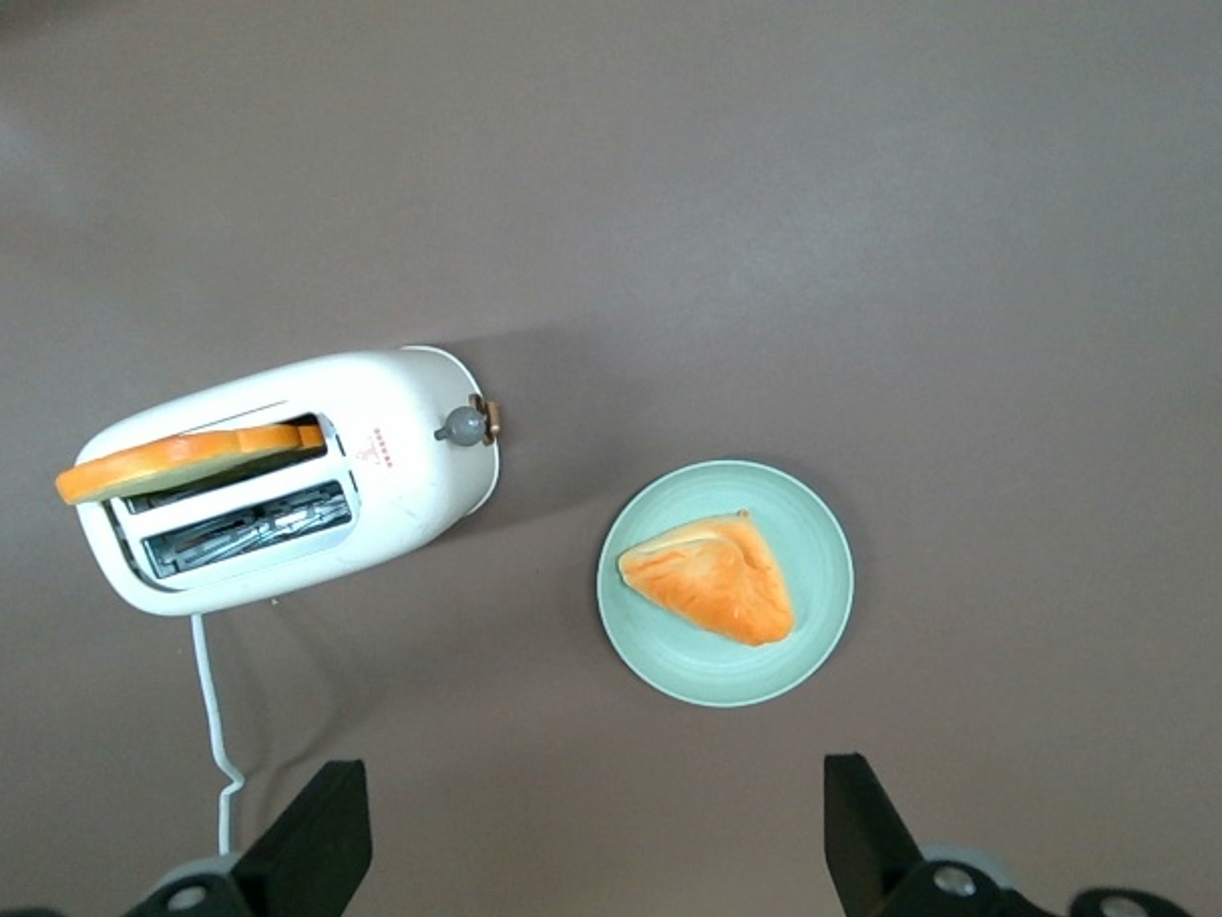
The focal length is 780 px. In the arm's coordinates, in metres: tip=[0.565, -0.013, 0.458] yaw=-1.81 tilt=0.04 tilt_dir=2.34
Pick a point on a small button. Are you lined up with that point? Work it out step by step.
Small button: pixel (465, 427)
Going straight down, the gripper lands at: (655, 456)
Error right in the picture ≈ -0.109 m
Error up in the picture ≈ 0.038 m
Picture right, in the arm's axes = (cos(yaw), sin(yaw)) = (cos(-1.81), sin(-1.81)) = (-0.237, -0.972)
Picture up, in the arm's axes = (-sin(yaw), cos(yaw)) = (0.972, -0.237)
Move = error right * picture right + error up * picture up = -0.109 * (-0.237, -0.972) + 0.038 * (0.972, -0.237) = (0.063, 0.097) m
New position = tip + move = (0.565, -0.013) + (0.063, 0.097) = (0.628, 0.084) m
Length of the move = sqrt(0.063^2 + 0.097^2) = 0.116 m
Lined up (within 0.02 m)? 0.116 >= 0.02, so no
